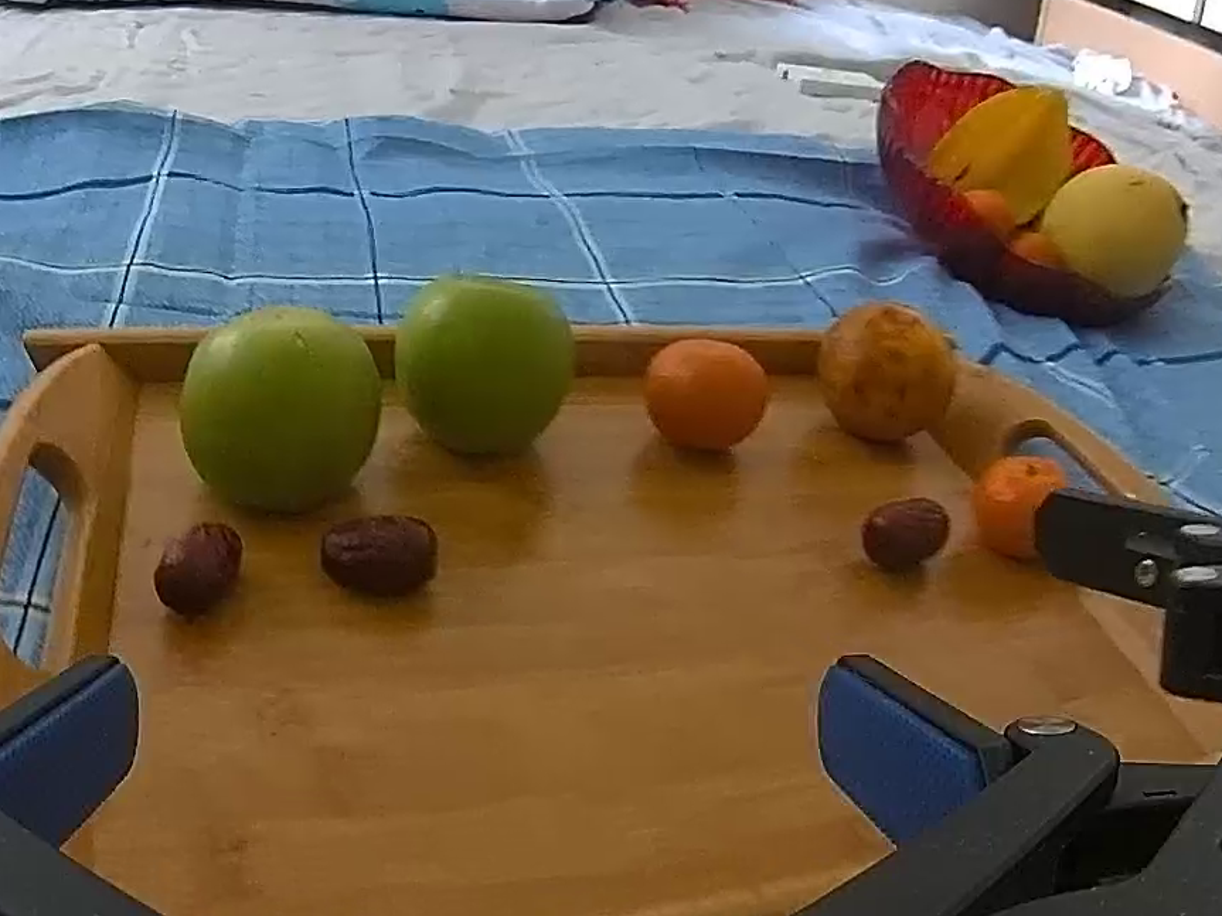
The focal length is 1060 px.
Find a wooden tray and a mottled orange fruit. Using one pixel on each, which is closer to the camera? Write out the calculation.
Wooden tray: pixel (572, 743), depth ≈ 24.5 cm
Mottled orange fruit: pixel (887, 367), depth ≈ 35.7 cm
Comparison: 24.5 < 35.7
Closer: wooden tray
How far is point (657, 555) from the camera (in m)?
0.310
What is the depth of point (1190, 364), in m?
0.499
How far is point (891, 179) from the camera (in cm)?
58.5
